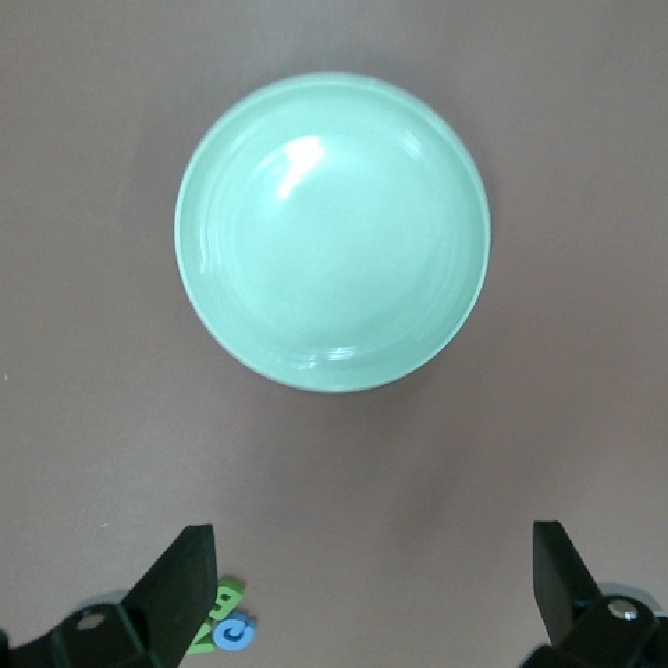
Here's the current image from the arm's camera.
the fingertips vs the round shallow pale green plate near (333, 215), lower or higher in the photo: lower
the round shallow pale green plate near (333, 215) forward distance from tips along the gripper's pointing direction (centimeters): 20.8
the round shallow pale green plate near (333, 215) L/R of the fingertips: left
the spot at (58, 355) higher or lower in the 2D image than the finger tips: higher
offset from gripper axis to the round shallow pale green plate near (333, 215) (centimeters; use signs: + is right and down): [-3.8, -11.7]
